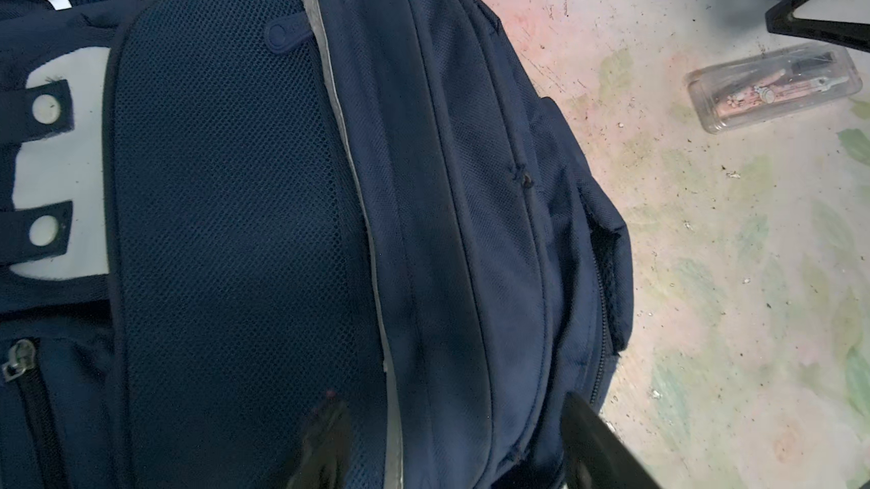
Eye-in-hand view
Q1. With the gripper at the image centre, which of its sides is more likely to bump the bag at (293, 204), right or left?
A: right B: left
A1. B

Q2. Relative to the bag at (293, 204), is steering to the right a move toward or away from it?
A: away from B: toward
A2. A

